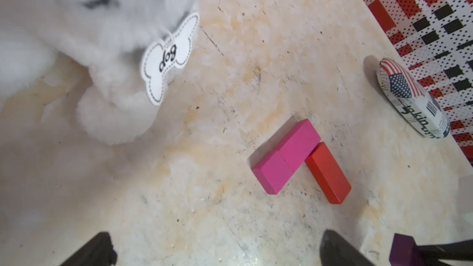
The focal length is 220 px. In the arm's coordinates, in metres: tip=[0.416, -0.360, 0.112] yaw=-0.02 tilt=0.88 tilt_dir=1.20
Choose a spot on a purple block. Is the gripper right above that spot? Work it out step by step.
Purple block: pixel (408, 264)
Where the gripper would land: (168, 224)
Error right in the image: about 0.199 m
Error up in the image: about -0.033 m
Image right, in the arm's axes = (cos(yaw), sin(yaw)) = (cos(-0.02), sin(-0.02)) = (1.000, -0.020)
Image up, in the arm's axes = (-sin(yaw), cos(yaw)) = (0.020, 1.000)
Move = error right * image right + error up * image up = 0.199 * (1.000, -0.020) + (-0.033) * (0.020, 1.000) = (0.198, -0.037) m
New position = tip + move = (0.416, -0.360) + (0.198, -0.037) = (0.614, -0.397) m
Length of the move = sqrt(0.198^2 + (-0.037)^2) = 0.201 m
Lined up (within 0.02 m)? 0.201 >= 0.02, so no
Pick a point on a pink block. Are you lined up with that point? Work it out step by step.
Pink block: pixel (273, 172)
Where the gripper would land: (168, 224)
Error right in the image: about 0.095 m
Error up in the image: about 0.041 m
Image right, in the arm's axes = (cos(yaw), sin(yaw)) = (cos(-0.02), sin(-0.02)) = (1.000, -0.020)
Image up, in the arm's axes = (-sin(yaw), cos(yaw)) = (0.020, 1.000)
Move = error right * image right + error up * image up = 0.095 * (1.000, -0.020) + 0.041 * (0.020, 1.000) = (0.096, 0.039) m
New position = tip + move = (0.416, -0.360) + (0.096, 0.039) = (0.512, -0.321) m
Length of the move = sqrt(0.096^2 + 0.039^2) = 0.104 m
Lined up (within 0.02 m)? 0.104 >= 0.02, so no
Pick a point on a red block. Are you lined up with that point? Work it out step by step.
Red block: pixel (322, 164)
Where the gripper would land: (168, 224)
Error right in the image: about 0.164 m
Error up in the image: about 0.052 m
Image right, in the arm's axes = (cos(yaw), sin(yaw)) = (cos(-0.02), sin(-0.02)) = (1.000, -0.020)
Image up, in the arm's axes = (-sin(yaw), cos(yaw)) = (0.020, 1.000)
Move = error right * image right + error up * image up = 0.164 * (1.000, -0.020) + 0.052 * (0.020, 1.000) = (0.165, 0.049) m
New position = tip + move = (0.416, -0.360) + (0.165, 0.049) = (0.581, -0.311) m
Length of the move = sqrt(0.165^2 + 0.049^2) = 0.172 m
Lined up (within 0.02 m)? 0.172 >= 0.02, so no
